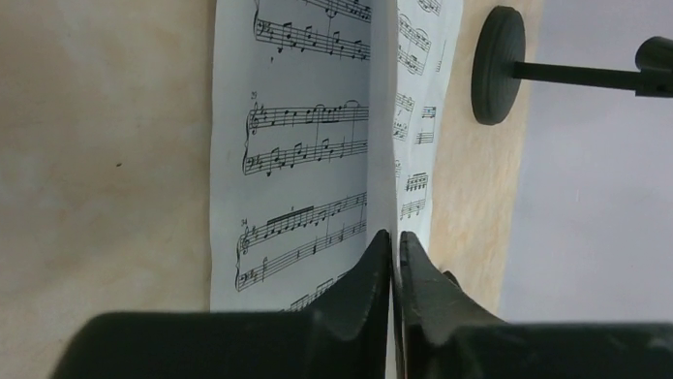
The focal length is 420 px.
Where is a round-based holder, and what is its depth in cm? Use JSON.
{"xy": [501, 45], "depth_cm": 37.5}
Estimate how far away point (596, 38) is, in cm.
54.6
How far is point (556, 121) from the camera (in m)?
0.611
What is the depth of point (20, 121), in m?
0.105
